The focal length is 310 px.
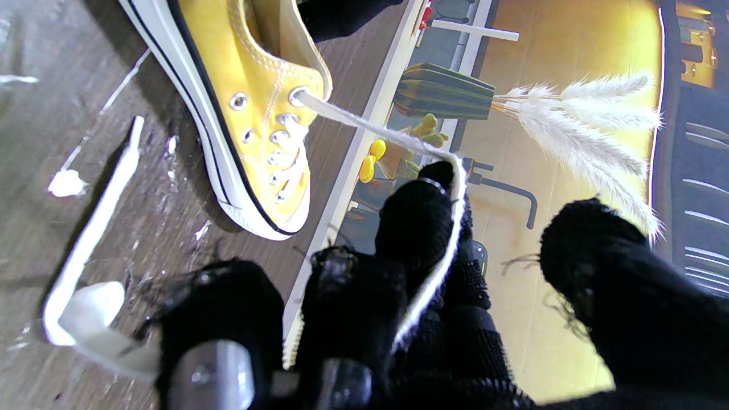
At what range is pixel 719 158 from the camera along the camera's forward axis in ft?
1.788

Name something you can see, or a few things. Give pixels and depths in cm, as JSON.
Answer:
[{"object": "shoe", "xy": [256, 114], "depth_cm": 16.5}]

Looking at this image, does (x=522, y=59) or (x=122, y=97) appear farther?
(x=522, y=59)

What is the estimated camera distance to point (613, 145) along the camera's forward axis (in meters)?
0.577

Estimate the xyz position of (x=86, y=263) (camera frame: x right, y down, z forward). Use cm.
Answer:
(-12.9, 2.5, 14.4)

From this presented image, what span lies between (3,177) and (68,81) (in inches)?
1.60

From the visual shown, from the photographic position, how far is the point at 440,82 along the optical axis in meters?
0.651

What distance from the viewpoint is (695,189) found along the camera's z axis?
1.764ft

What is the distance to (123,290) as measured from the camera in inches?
6.74

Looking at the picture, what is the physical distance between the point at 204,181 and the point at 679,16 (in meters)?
0.957

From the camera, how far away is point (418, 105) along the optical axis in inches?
25.19

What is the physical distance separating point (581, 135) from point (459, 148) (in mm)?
231

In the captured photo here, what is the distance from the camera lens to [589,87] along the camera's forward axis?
612 millimetres

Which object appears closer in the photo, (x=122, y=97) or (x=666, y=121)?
(x=122, y=97)

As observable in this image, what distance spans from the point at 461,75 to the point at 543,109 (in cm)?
17.5

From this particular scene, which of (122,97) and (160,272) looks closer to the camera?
(122,97)

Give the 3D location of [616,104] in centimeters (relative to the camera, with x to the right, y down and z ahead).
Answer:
(49.3, -20.5, 59.5)

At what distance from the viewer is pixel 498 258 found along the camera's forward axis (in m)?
0.550
